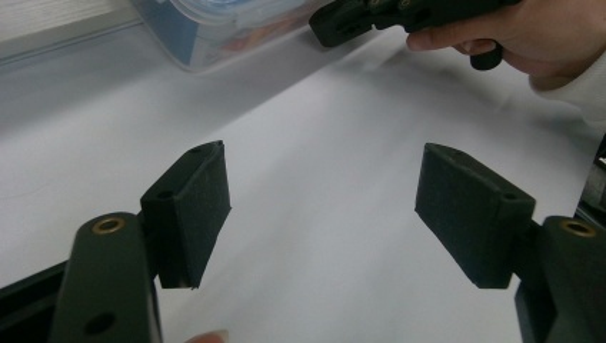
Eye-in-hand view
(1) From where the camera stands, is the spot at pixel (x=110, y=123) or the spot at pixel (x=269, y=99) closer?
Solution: The spot at pixel (x=110, y=123)
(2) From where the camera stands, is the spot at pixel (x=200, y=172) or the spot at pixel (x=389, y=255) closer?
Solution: The spot at pixel (x=200, y=172)
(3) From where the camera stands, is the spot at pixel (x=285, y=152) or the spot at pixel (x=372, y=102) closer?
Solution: The spot at pixel (x=285, y=152)
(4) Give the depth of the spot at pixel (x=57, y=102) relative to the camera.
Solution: 16.9 centimeters
